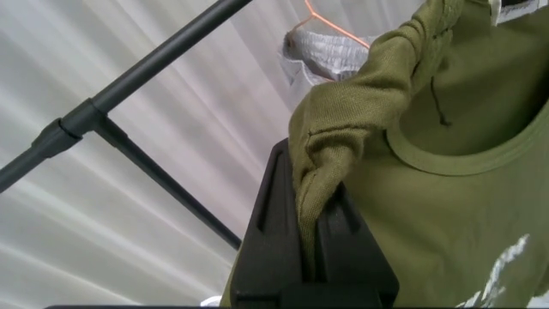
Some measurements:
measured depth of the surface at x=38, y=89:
0.796m
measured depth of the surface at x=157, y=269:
1.182m
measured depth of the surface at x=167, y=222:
1.105m
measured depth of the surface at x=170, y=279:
1.236m
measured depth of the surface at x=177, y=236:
1.154m
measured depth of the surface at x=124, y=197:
0.996m
